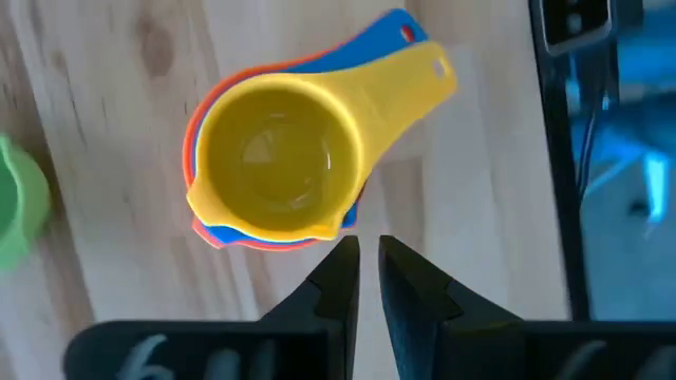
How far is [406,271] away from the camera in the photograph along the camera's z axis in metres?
0.078

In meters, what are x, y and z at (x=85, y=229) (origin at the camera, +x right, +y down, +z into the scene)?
(-0.144, 0.021, 0.191)

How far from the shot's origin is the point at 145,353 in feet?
0.114

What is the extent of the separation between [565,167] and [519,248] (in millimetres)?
72

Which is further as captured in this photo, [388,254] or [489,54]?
[489,54]

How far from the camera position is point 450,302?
6.5 cm

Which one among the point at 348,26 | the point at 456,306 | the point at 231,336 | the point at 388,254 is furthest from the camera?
the point at 348,26

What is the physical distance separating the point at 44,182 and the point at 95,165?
0.080ft

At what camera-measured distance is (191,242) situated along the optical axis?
204 mm

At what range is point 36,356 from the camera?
0.620 feet

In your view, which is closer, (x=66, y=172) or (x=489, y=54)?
(x=66, y=172)

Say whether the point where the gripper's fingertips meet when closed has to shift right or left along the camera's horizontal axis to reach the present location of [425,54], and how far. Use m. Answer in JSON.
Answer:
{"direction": "right", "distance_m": 0.032}

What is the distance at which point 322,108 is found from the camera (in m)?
0.153

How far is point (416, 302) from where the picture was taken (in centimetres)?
6.9

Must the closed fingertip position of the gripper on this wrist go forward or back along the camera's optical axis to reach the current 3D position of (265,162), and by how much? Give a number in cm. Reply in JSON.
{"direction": "forward", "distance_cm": 5.8}

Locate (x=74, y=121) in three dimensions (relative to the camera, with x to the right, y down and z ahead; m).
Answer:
(-0.147, -0.039, 0.187)

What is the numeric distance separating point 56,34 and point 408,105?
0.628 ft

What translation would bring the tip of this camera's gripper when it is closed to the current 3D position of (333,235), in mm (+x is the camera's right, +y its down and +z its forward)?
(-13, 0, 41)

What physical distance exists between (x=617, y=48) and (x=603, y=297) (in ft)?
0.626

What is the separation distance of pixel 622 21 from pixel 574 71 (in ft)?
0.134

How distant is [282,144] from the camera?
6.63 inches

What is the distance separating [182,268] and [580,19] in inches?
11.39

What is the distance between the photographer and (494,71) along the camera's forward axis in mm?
242

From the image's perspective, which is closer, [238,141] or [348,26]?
[238,141]

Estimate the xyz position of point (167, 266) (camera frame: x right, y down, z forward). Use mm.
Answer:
(-102, 43, 201)

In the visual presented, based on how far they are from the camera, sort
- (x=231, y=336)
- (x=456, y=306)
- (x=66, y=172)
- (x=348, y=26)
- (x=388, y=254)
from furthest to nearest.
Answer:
(x=348, y=26) > (x=66, y=172) > (x=388, y=254) > (x=456, y=306) > (x=231, y=336)

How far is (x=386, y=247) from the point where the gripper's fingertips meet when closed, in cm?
1.4
